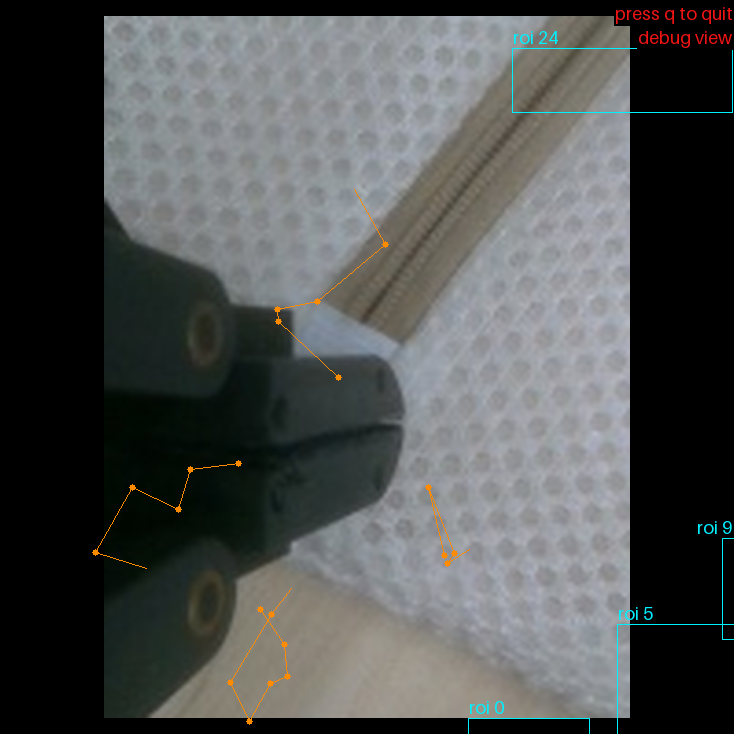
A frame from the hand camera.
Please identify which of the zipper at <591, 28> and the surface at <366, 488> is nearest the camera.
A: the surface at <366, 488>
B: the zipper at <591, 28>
A
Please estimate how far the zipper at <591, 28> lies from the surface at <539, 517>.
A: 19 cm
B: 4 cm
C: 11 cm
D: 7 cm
D
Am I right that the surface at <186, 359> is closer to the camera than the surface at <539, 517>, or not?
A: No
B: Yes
B
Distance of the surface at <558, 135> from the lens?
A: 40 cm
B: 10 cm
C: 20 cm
B
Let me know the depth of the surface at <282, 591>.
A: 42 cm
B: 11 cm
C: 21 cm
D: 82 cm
B
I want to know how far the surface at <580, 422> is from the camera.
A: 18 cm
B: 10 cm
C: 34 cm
B
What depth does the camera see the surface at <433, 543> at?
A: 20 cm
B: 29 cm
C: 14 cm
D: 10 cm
D
